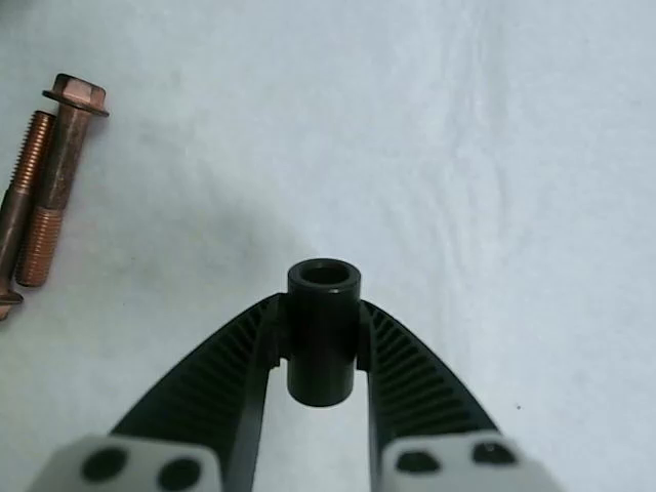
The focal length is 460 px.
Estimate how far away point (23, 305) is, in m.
0.171
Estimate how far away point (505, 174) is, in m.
0.170
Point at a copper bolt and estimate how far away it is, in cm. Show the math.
Pixel: (80, 99)
Edges: (52, 262), (79, 79)
Apparent span = sqrt((79 - 52)**2 + (262 - 79)**2) = 185 px
Actual span ~ 6.5 cm
Distance = focal length * actual span / apparent span = 460 * 6.5 / 185 = 16.2 cm
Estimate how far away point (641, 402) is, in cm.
17.4
